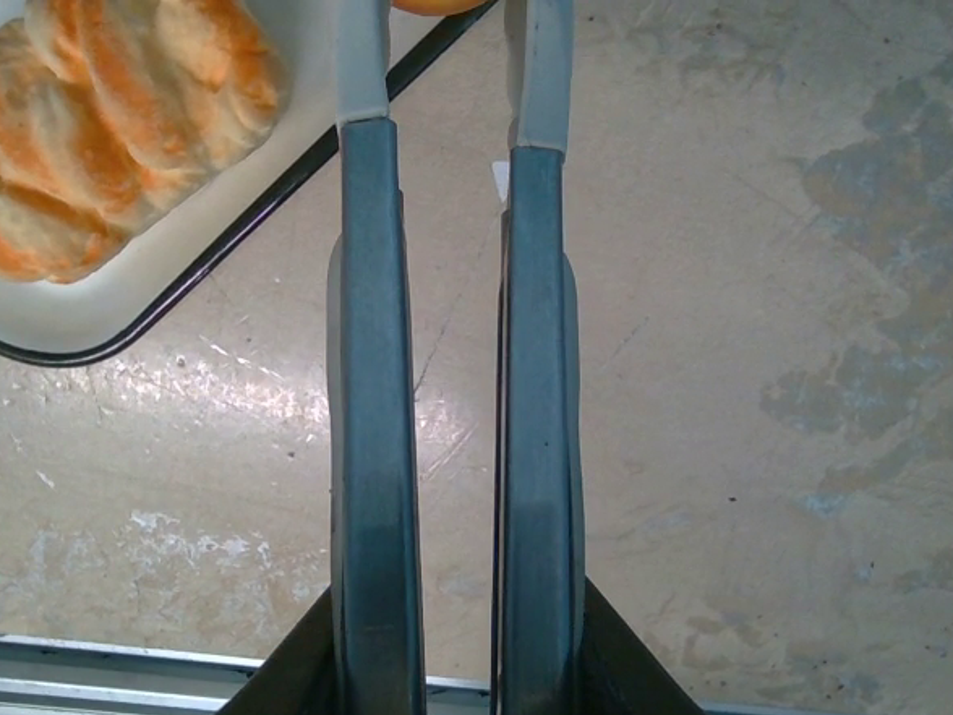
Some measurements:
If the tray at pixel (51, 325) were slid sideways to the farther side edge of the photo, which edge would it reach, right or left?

Right

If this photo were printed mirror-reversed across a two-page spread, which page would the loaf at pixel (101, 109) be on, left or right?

Right

